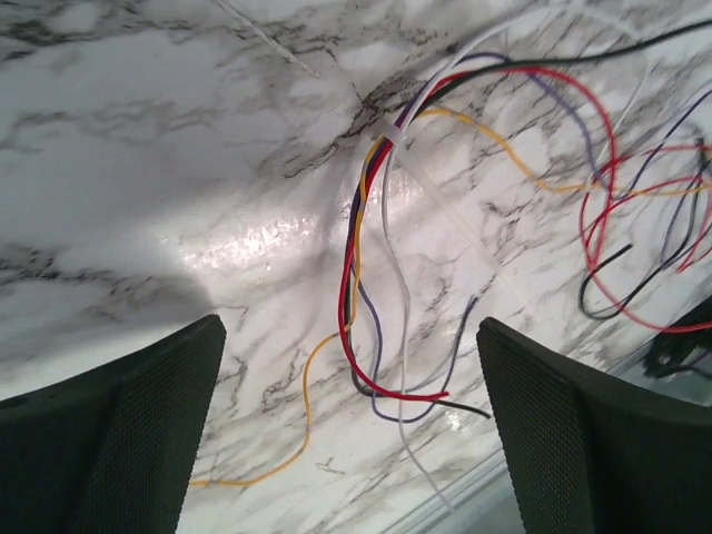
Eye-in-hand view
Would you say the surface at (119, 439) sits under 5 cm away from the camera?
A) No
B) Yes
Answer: A)
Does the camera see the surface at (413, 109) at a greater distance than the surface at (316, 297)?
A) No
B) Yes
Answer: A)
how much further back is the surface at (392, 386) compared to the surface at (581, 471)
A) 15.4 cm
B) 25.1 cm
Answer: A)
